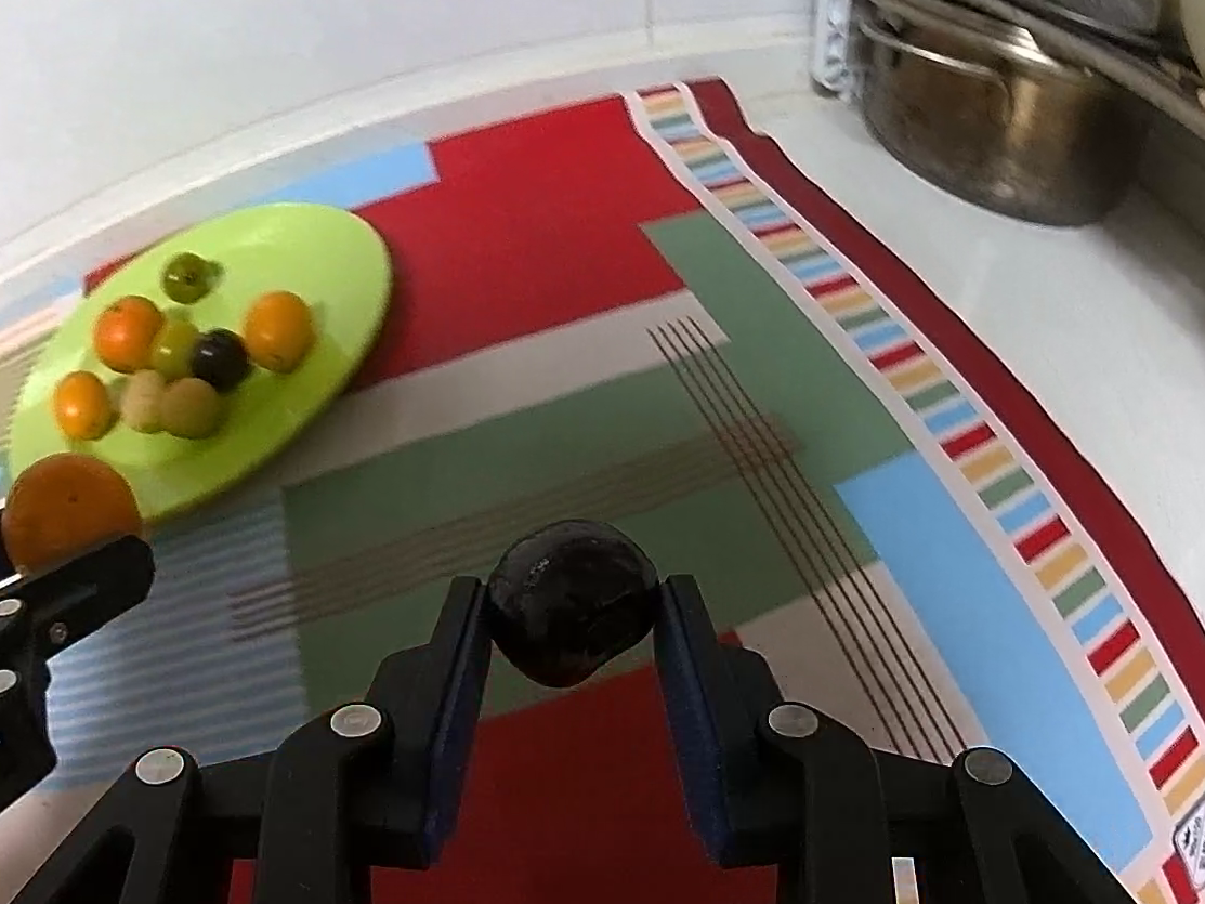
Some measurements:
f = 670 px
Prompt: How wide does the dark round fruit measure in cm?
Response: 2.9

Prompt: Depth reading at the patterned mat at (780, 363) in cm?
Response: 25.4

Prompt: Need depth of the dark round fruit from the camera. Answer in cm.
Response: 10.5

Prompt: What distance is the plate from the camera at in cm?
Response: 29.4

